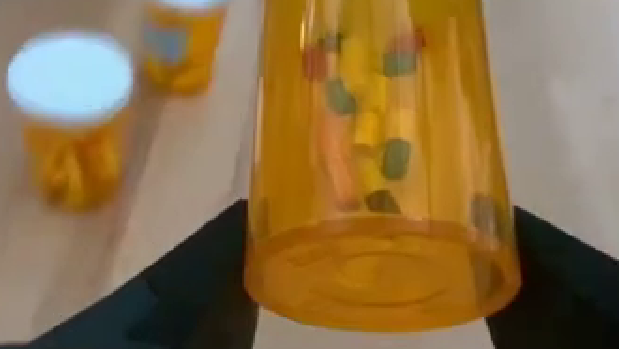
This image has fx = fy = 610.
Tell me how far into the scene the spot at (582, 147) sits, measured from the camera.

37.1 cm.

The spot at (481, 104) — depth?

9.1 cm.

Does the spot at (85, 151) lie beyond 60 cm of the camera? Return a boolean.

False

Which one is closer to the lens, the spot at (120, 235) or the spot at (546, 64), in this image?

The spot at (120, 235).

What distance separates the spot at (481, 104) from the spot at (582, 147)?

31.3 cm.

